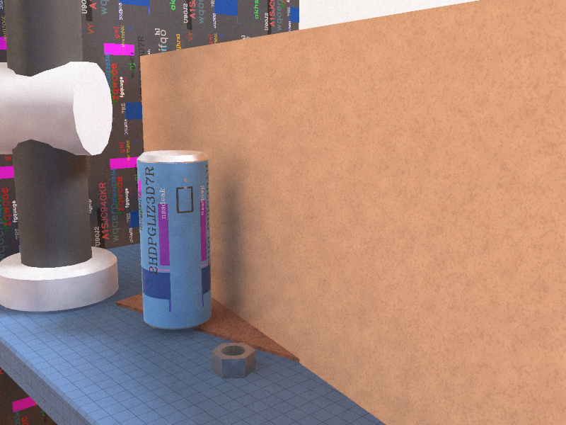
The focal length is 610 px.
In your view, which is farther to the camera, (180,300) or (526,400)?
(180,300)

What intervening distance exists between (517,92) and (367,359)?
0.574 feet

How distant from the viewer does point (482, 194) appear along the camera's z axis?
265 mm

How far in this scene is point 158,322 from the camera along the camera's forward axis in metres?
0.46

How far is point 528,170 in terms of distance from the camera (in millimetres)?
244

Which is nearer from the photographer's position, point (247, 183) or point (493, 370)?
point (493, 370)

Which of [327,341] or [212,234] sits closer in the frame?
[327,341]

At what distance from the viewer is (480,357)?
276 millimetres

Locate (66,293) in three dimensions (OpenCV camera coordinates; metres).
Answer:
(-0.180, 0.067, 0.507)

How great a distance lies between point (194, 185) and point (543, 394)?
27.8 cm

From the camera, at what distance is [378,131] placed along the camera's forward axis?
1.057 feet

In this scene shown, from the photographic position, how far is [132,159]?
87.4 cm

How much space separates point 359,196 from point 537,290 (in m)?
0.12

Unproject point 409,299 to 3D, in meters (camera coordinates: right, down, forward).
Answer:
(0.065, 0.045, 0.314)

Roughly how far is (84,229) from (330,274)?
0.26 meters

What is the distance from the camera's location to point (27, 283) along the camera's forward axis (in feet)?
1.64

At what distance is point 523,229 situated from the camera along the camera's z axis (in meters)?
0.25
